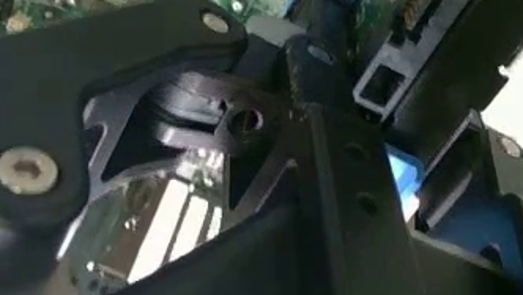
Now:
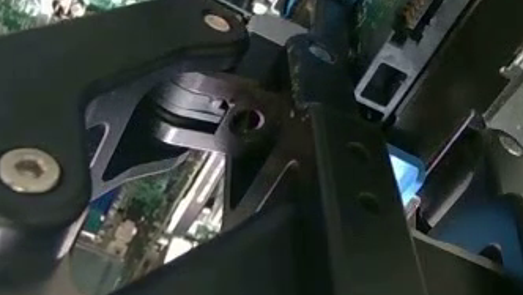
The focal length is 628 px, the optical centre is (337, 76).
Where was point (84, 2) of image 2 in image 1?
out of view
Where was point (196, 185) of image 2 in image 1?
hidden
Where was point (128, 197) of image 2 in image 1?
hidden
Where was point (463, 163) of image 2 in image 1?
on the gripper
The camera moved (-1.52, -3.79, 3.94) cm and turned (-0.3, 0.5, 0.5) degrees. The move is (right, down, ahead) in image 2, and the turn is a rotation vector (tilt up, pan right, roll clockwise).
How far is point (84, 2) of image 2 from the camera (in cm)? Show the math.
In image 1: out of view, so can't triangulate
Estimated depth ≈ 37.3 cm
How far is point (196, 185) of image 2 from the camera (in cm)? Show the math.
In image 1: hidden, so can't triangulate
Estimated depth ≈ 35.1 cm
